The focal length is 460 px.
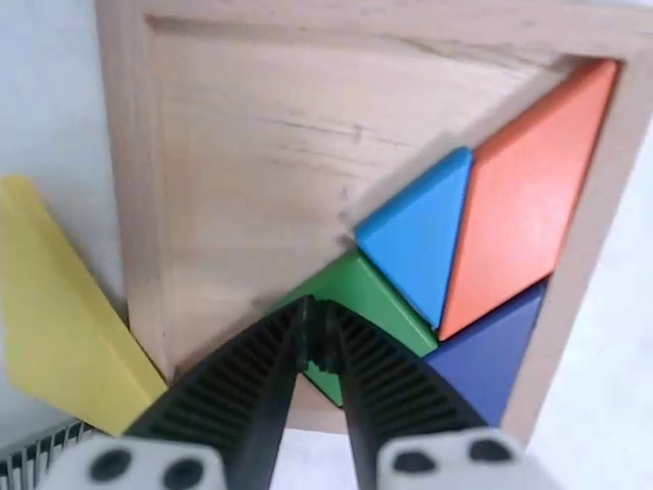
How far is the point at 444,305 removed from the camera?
0.122 metres

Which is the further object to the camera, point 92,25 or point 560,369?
point 560,369

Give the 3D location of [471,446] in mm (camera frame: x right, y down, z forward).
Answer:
(22, 33, 76)

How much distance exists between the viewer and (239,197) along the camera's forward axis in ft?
0.388

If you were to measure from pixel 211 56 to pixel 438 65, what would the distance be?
0.051 m

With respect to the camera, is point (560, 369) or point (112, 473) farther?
point (560, 369)

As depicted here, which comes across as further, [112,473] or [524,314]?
[524,314]

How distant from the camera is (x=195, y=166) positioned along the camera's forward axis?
0.377 ft

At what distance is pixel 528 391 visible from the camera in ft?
0.435

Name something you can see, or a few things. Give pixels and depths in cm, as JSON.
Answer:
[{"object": "green triangle", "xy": [378, 307], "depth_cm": 12.2}, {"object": "tray", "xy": [128, 204], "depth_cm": 11.8}]

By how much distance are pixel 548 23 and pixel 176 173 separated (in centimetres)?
9.1

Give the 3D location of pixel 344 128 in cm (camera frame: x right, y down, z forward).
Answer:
(0.2, -2.8, 11.0)

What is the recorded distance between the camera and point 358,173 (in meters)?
0.115

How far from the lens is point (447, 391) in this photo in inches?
3.57

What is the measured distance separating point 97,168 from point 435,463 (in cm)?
10.2

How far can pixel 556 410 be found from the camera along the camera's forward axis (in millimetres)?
145

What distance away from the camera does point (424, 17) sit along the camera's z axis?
0.314 feet

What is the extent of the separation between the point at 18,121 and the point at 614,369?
0.176 metres
